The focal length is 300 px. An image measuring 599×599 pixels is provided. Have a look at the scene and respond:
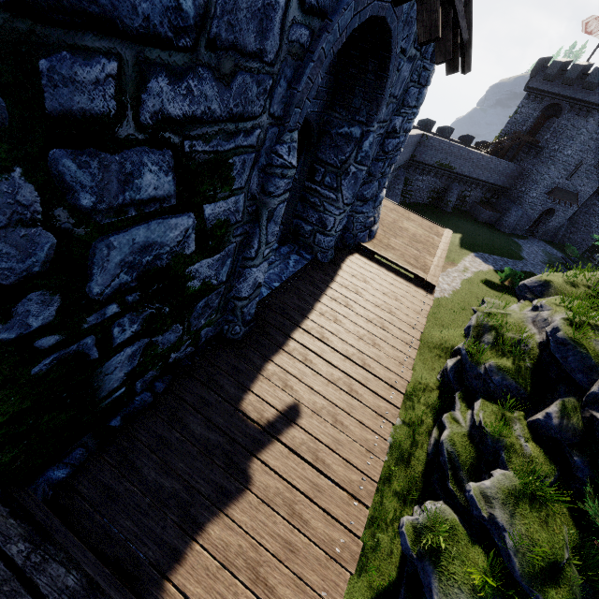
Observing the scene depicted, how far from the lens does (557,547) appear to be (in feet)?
22.2

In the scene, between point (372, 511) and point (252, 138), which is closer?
point (252, 138)

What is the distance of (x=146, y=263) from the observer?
2.50 m

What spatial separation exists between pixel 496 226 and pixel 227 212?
1766 inches

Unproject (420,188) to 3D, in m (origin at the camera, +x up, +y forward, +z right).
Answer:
(13.19, 35.62, 14.42)

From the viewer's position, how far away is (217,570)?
2680 millimetres

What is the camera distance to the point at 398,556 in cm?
814

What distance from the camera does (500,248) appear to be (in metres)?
31.5

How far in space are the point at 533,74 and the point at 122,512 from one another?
53.2m

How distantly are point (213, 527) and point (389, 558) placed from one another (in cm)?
780

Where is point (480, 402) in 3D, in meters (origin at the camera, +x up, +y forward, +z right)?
(-3.46, 10.01, 6.05)

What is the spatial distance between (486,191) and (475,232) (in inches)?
351

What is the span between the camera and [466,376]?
11.3 m

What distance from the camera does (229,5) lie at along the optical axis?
191cm

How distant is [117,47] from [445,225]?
36.6m

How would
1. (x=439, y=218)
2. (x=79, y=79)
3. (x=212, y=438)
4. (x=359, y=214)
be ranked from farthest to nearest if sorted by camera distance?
(x=439, y=218)
(x=359, y=214)
(x=212, y=438)
(x=79, y=79)

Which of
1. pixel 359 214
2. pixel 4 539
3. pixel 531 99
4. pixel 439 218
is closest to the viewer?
pixel 4 539

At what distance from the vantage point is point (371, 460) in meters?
3.88

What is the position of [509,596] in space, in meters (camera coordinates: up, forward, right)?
(-6.48, 6.53, 4.58)

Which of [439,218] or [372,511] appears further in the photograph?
[439,218]

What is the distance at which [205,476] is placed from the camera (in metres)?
3.19

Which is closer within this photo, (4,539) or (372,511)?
(4,539)

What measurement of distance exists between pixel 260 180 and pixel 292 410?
2.95 metres
